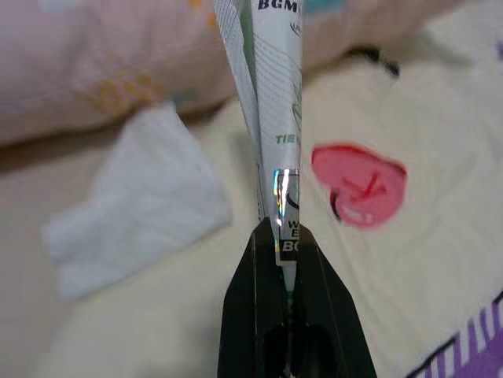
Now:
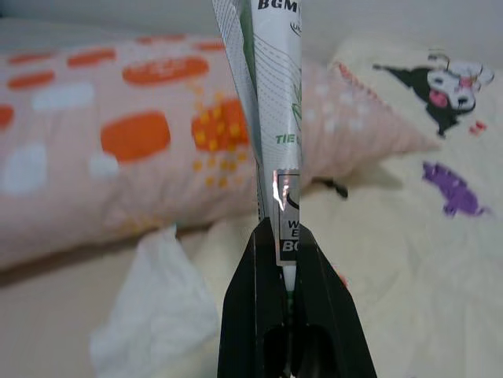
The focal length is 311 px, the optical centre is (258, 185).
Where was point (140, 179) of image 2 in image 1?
[115, 16]
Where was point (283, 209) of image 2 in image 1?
moved
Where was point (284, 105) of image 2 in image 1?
moved
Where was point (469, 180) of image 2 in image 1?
out of view
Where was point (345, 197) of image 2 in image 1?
[396, 75]
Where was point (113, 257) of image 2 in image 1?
[98, 152]
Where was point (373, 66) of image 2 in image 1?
out of view
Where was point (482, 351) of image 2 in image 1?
out of view
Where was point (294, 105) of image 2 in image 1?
moved
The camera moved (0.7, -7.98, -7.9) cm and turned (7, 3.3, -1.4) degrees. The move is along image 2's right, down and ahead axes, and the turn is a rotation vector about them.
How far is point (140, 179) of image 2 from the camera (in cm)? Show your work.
Match in image 1: (115, 16)
Lens distortion: small
Without the rotation = (115, 16) rotated by (-7, -3.3, 1.4) degrees = (105, 55)
Parallax in y = 55 - 179 = -124 px
Pixels from centre = 55 - 185 = -130 px
Depth = (focal length × move down - pixels from centre × move ahead) / parallax = (311 × (-7.98) - (-130) × (-7.9)) / (-124) = (-2481.78 - 1027) / (-124) = -3508.78 / (-124) = 28.3 cm
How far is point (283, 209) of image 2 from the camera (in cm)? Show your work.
Match in image 1: it moved, so can't triangulate
Depth by eye ≈ 7.1 cm
